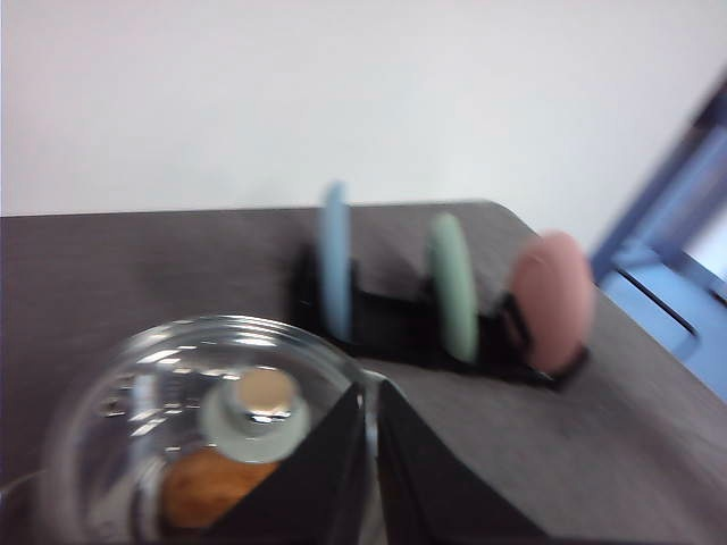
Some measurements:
Along the viewing direction, how far away is the knob at pixel (259, 412)? It's 32.9 cm away.
How far away from the viewer does pixel (277, 154) sit? Roughly 82.7 cm.
How far is the knob at pixel (259, 412) away from pixel (335, 433)? Straight line: 24.7 cm.
